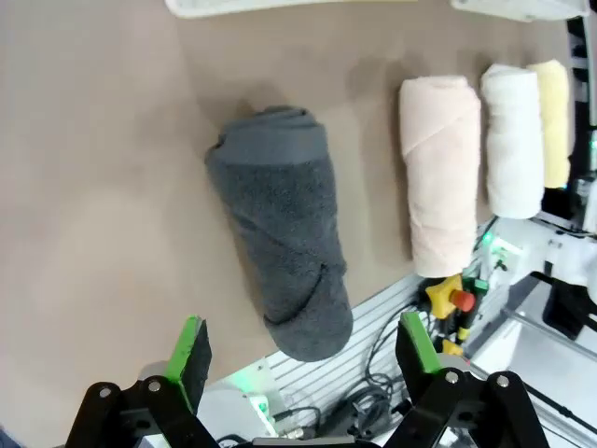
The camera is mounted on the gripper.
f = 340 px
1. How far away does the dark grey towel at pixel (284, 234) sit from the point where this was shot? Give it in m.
roughly 0.211 meters
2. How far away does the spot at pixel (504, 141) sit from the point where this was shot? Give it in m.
roughly 0.378 meters
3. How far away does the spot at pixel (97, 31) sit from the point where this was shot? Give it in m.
roughly 0.173 meters
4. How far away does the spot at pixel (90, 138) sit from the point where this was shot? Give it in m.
roughly 0.194 meters
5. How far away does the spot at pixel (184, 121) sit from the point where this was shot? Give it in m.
roughly 0.225 meters
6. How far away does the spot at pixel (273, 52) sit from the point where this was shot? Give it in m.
roughly 0.242 meters
